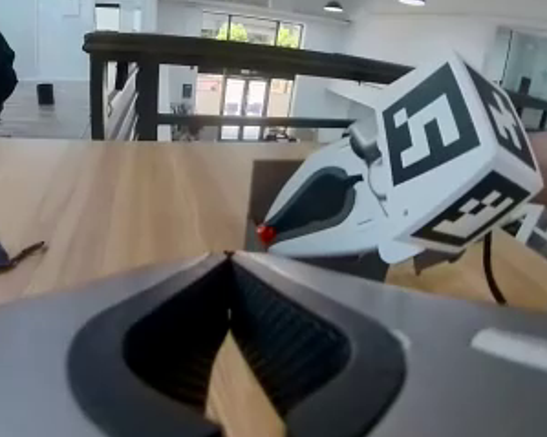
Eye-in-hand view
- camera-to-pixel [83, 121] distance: 2.4 m
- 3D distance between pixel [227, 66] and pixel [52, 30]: 4.6 m
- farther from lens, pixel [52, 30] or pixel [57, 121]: pixel [52, 30]
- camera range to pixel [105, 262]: 0.3 m
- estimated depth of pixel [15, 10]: 2.3 m
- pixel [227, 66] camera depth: 0.7 m
